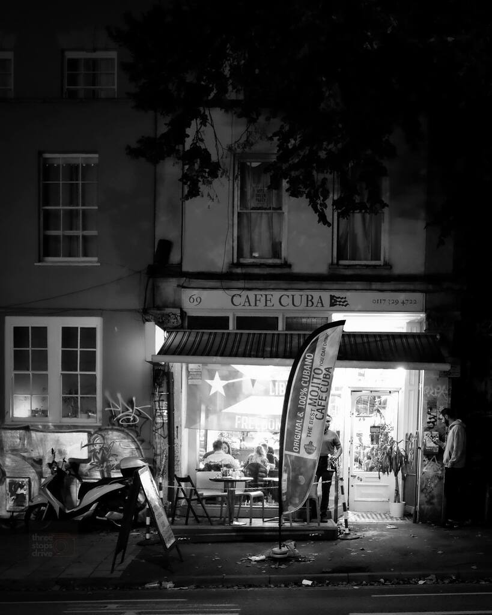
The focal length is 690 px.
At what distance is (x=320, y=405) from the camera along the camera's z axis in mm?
10211

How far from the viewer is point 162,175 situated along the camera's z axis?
44.2 feet

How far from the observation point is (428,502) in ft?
42.8

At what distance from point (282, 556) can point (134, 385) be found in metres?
4.74

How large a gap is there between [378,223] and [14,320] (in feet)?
24.2

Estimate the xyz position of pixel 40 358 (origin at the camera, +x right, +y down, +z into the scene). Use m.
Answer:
(-4.04, 1.00, 13.61)

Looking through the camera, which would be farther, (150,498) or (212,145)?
(212,145)

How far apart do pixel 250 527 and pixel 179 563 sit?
1.83 metres

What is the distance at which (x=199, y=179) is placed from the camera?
13.1 metres

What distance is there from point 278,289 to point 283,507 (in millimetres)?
4558

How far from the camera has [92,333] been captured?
44.7 ft

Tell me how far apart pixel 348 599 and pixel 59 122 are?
10.0 m

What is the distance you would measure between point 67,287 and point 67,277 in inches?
7.4

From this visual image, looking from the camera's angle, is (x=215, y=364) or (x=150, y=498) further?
(x=215, y=364)

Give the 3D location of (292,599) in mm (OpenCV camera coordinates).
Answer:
(573, 3574, 8469)

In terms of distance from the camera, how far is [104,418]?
1338cm

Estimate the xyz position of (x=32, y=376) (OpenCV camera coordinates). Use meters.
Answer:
(-4.19, 1.35, 13.60)

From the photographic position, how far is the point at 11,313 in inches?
532

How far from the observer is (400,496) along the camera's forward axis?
45.1ft

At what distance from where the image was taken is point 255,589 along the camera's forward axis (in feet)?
29.6

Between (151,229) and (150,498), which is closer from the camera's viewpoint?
(150,498)
